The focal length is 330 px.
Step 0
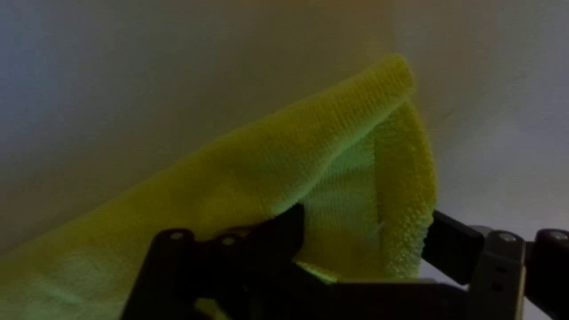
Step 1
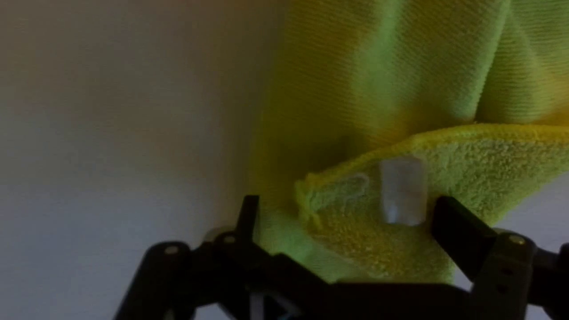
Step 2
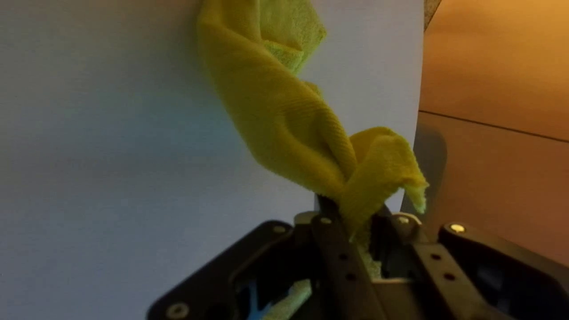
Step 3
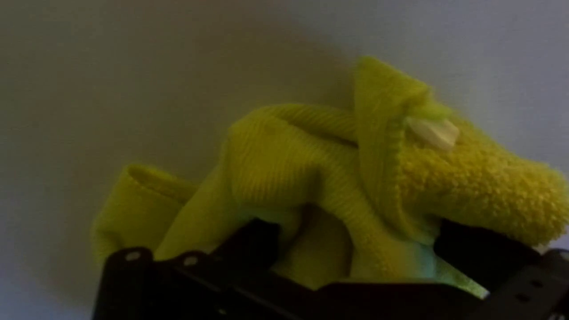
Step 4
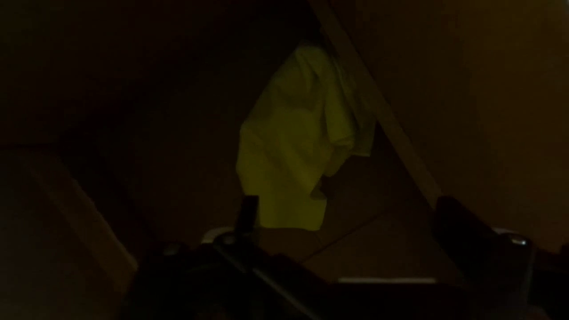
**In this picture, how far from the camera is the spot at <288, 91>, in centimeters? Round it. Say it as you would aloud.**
thirty-five centimetres

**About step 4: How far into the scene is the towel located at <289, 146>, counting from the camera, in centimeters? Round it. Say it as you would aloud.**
thirty-six centimetres

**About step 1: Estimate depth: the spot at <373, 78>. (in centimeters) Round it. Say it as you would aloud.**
fourteen centimetres

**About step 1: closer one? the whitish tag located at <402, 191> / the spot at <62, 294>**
the whitish tag located at <402, 191>

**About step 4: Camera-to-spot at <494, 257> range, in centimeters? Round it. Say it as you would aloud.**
ten centimetres

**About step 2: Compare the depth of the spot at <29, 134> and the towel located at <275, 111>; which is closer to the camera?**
the towel located at <275, 111>

